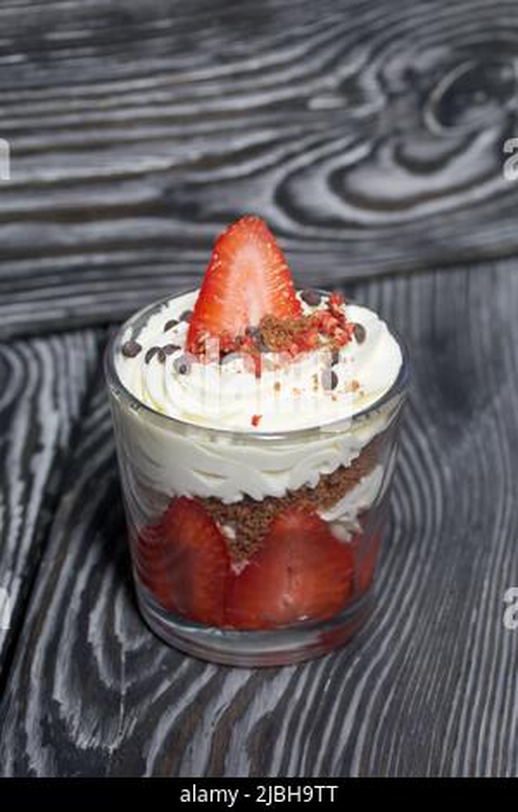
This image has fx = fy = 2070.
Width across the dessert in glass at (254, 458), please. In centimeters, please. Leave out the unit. 7.7
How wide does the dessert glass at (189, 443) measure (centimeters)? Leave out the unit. 8.1
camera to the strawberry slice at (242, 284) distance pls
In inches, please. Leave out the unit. 23.2
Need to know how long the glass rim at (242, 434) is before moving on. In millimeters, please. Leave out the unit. 84
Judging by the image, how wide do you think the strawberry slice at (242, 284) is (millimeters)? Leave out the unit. 29
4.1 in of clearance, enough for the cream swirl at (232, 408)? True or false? true
